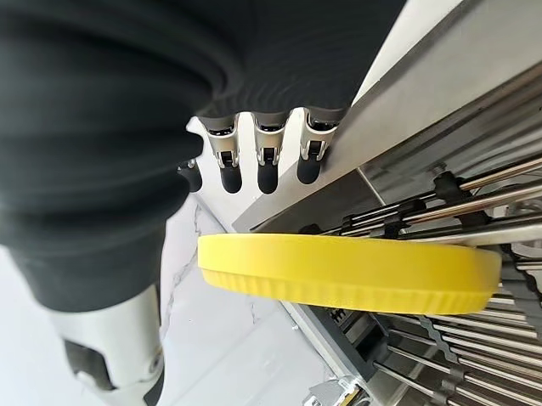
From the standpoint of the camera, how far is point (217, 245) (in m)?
0.14

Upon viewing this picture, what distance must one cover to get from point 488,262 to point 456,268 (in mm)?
31

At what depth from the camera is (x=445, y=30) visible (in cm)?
9.9

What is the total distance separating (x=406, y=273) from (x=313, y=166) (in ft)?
0.26

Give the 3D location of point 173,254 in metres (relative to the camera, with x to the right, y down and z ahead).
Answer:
(-0.182, 0.096, 0.487)

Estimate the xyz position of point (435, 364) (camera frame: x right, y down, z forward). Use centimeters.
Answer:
(19.8, 19.5, 32.4)

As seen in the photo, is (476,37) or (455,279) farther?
(455,279)

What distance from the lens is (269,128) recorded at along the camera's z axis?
0.14 m

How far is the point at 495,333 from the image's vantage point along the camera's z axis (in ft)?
0.84

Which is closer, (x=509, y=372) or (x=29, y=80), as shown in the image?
(x=29, y=80)

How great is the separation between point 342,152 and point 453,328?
0.25m

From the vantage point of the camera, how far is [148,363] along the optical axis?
84 millimetres

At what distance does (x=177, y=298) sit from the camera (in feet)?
1.58

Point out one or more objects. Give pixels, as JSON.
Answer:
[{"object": "plate", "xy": [347, 271]}]

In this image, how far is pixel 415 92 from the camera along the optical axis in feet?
0.39

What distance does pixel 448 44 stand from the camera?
101 millimetres

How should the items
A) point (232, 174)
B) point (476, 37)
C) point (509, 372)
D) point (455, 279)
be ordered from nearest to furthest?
point (476, 37)
point (455, 279)
point (232, 174)
point (509, 372)

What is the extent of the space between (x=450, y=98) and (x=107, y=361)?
5.81 inches
